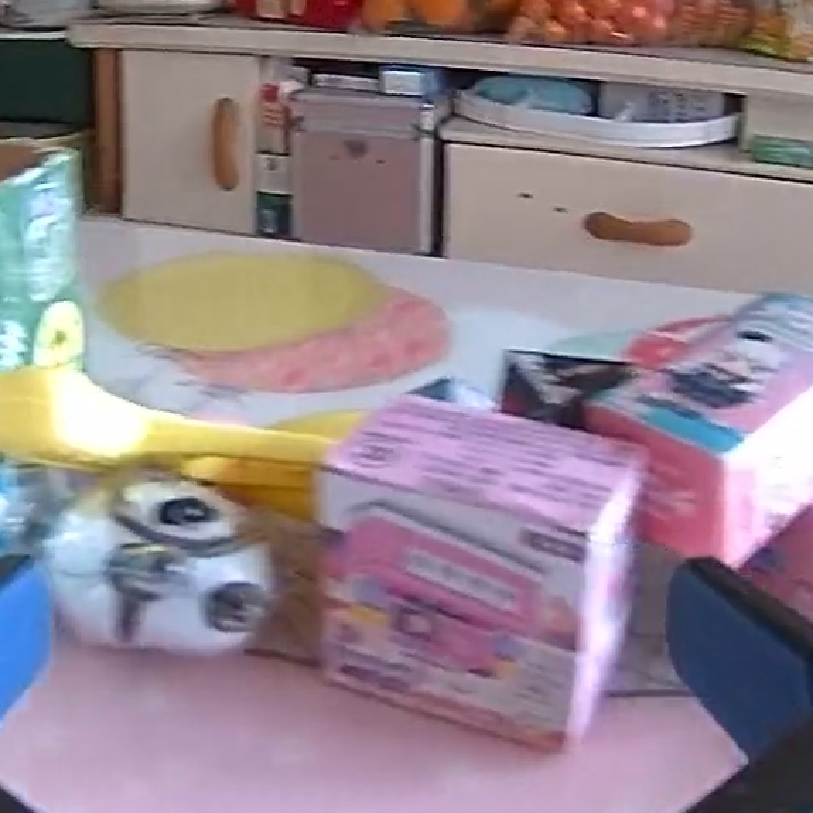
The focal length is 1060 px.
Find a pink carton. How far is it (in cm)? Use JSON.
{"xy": [475, 581], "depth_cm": 23.0}
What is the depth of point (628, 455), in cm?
23.9
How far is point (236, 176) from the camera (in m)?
1.52
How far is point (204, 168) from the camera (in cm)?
153.4
